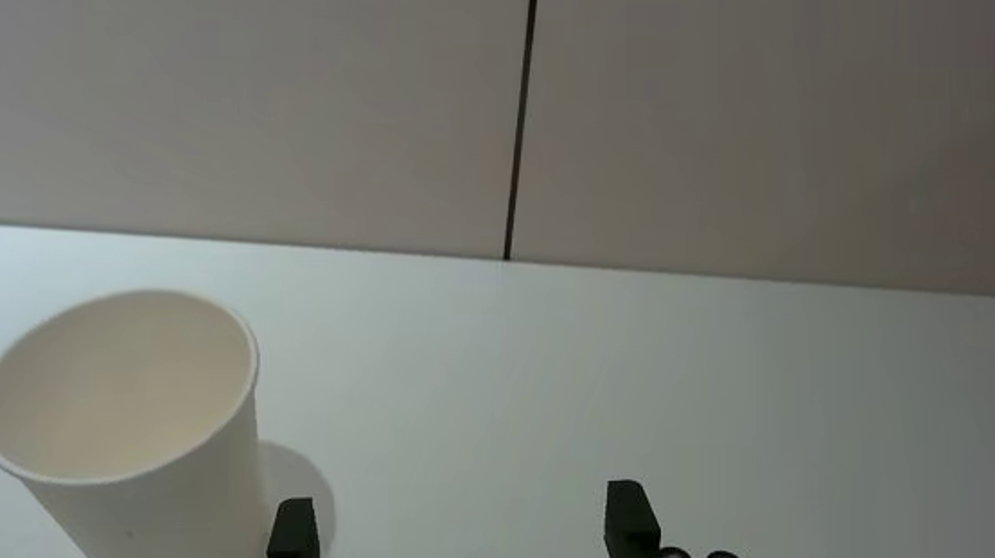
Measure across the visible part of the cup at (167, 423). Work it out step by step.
Physical span: about 8.5 cm
Edge pixels: (62, 527), (253, 340)
Span in the image = sqrt((253 - 62)^2 + (527 - 340)^2) = 267 px
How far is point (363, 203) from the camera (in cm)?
45.4
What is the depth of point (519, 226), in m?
0.46
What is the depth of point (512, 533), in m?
0.33
